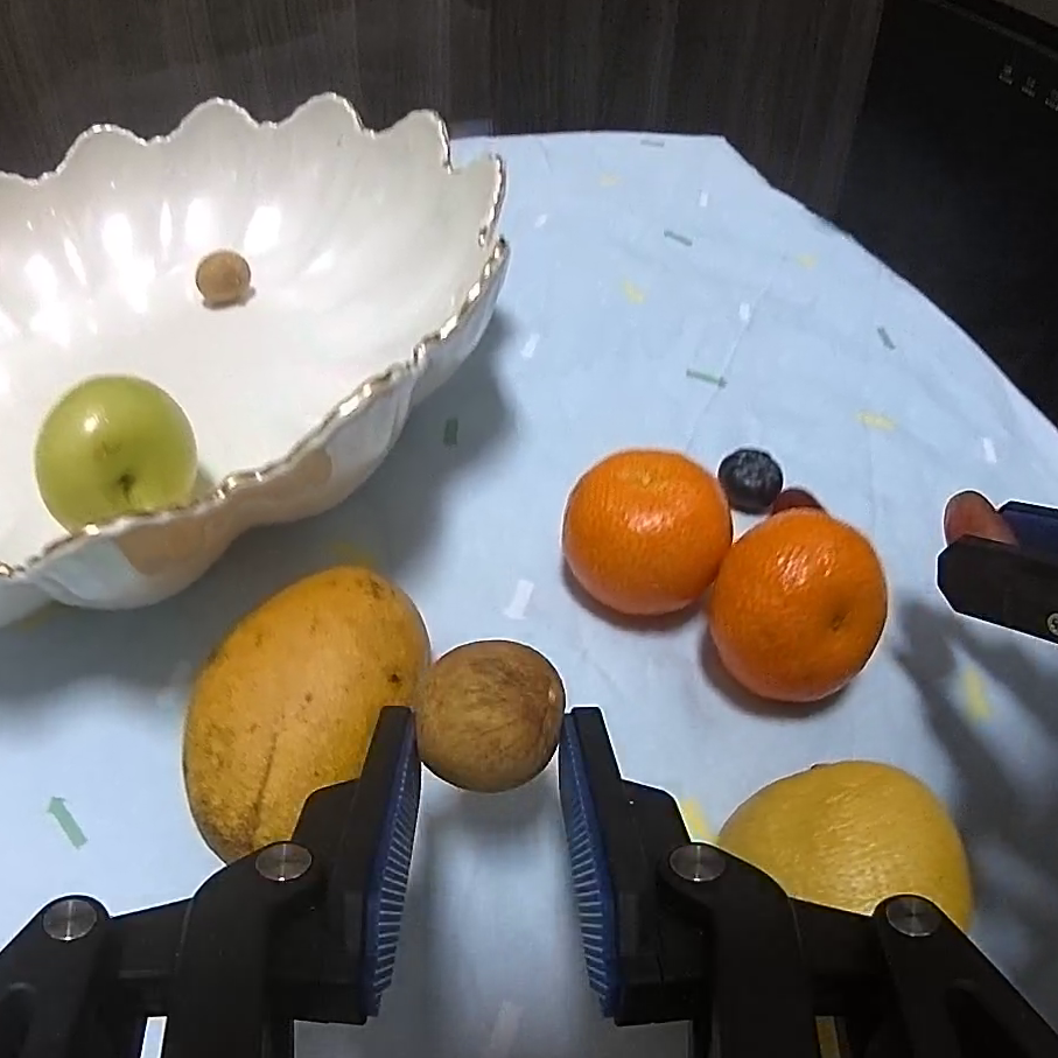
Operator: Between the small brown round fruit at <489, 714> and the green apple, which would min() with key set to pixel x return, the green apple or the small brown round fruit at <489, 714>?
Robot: The green apple
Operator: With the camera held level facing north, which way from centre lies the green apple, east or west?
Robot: West
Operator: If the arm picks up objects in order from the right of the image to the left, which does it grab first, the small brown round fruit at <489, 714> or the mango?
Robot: The small brown round fruit
